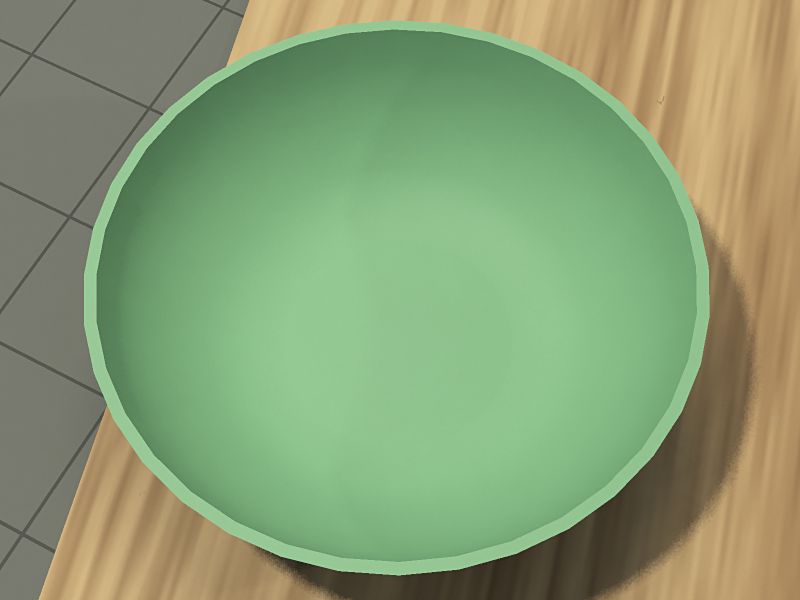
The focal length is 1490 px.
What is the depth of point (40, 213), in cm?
41.7
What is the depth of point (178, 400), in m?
0.368
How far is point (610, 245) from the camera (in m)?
0.387
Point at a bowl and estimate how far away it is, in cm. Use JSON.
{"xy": [396, 297], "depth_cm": 39.7}
